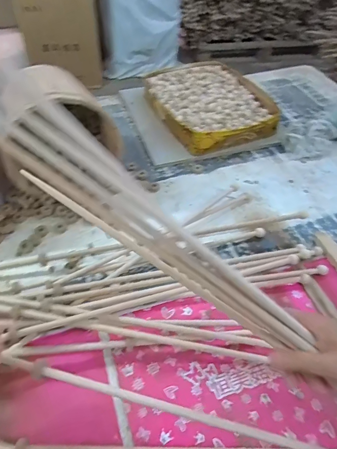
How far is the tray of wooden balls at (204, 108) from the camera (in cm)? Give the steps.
Edges: (149, 106), (278, 107)
Physical size ~ 37.1 cm
Apparent size = sqrt((278 - 149)**2 + (107 - 106)**2) = 129 px
Focal length ~ 340 px
Distance from the camera = focal length * physical size / apparent size = 340 * 37.1 / 129 = 97.8 cm
